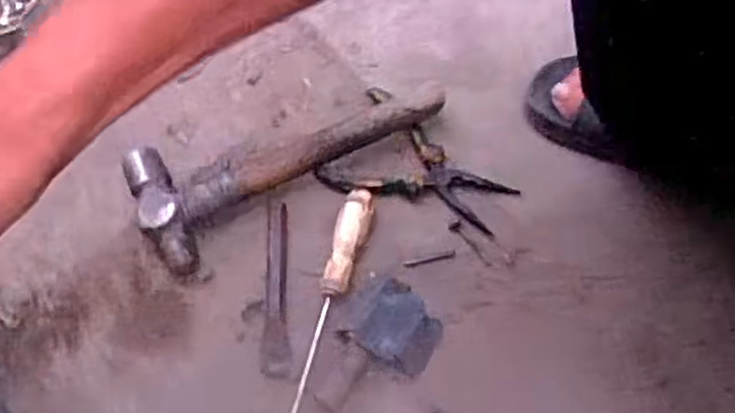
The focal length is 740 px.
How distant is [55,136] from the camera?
0.870 ft

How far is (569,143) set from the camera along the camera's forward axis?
72.5 centimetres

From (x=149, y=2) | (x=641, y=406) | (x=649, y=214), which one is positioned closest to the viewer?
(x=149, y=2)

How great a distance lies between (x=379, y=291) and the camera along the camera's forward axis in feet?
2.18

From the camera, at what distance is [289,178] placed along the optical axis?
2.266ft

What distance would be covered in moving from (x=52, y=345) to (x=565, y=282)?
0.46 metres

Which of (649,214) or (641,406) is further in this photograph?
(649,214)

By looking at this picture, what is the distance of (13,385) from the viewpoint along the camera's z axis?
62.0 centimetres

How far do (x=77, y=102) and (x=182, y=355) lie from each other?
1.382 feet

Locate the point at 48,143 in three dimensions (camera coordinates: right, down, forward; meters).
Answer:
(-0.114, -0.022, 0.264)

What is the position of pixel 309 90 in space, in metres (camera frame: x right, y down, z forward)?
(-0.060, -0.121, 0.767)

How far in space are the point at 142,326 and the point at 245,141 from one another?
0.20 m

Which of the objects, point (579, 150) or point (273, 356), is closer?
point (273, 356)

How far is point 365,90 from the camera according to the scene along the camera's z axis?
2.533 feet

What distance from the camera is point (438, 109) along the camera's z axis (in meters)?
0.73

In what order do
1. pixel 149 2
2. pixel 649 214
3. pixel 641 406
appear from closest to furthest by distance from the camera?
pixel 149 2, pixel 641 406, pixel 649 214

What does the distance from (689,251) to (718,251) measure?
24 millimetres

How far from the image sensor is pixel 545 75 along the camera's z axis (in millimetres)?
752

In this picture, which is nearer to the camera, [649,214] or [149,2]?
[149,2]

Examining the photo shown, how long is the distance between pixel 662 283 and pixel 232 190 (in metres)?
0.40

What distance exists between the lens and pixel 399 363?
2.091 feet

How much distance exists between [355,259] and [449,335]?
0.11 meters

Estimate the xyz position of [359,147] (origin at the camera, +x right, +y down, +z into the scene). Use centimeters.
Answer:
(-0.8, -5.7, 71.5)
